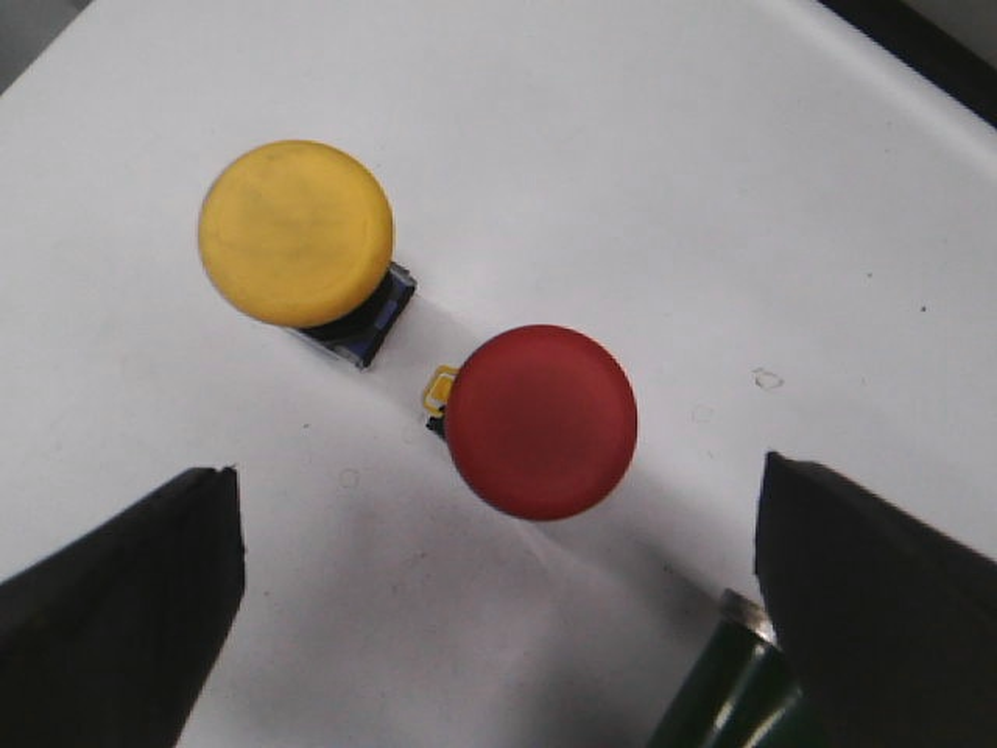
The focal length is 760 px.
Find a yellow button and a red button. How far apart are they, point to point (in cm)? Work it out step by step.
Yellow button: pixel (293, 232), depth ≈ 15.1 cm
Red button: pixel (544, 418), depth ≈ 15.0 cm
Gap in the image plane ≈ 6.1 cm
Depth gap = 15.1 − 15.0 = 0.1 cm
Straight-line distance = √(gap in the image plane² + depth gap²) = √(6.1² + 0.1²) = 6.1 cm
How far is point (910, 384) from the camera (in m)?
0.237
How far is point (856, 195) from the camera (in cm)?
24.6
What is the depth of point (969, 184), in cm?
25.1
